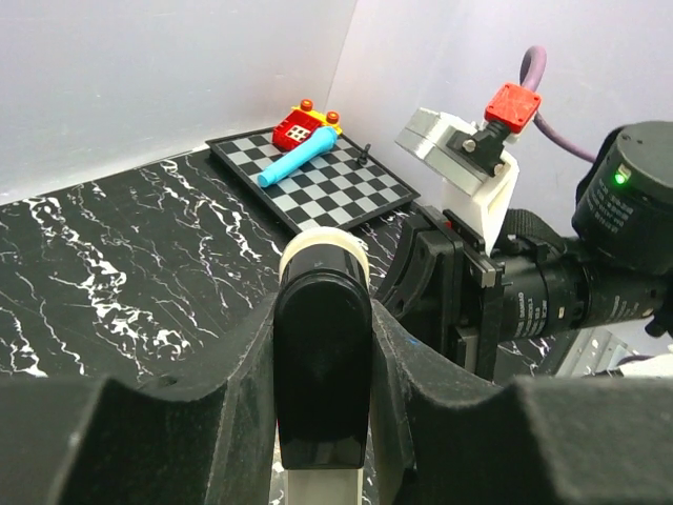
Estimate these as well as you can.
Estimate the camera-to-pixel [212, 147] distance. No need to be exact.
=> The camera is 79 centimeters from pixel [212, 147].
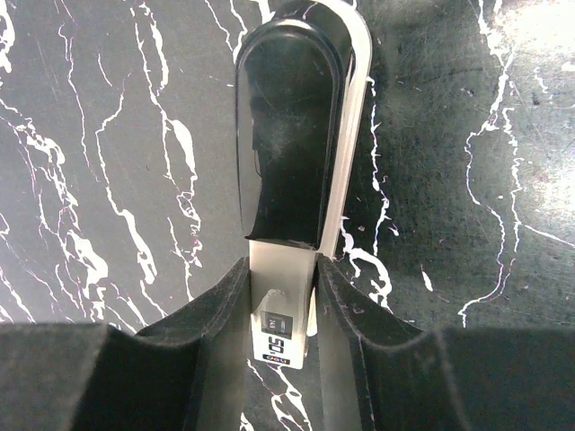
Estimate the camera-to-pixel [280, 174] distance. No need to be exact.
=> The camera is 10 centimeters from pixel [280, 174].
